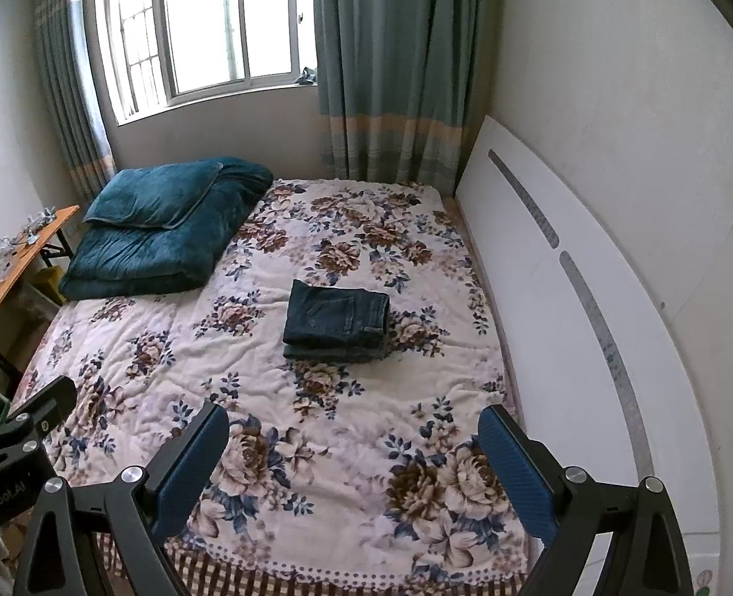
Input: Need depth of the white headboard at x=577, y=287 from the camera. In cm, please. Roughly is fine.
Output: 65 cm
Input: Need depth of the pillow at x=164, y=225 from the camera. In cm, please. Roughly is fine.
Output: 103 cm
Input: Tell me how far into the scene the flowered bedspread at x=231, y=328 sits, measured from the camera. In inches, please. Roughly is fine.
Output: 35 in
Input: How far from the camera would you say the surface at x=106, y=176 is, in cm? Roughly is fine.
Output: 151 cm
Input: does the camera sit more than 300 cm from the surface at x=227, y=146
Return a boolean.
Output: False
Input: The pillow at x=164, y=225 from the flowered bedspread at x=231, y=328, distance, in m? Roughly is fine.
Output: 0.55 m
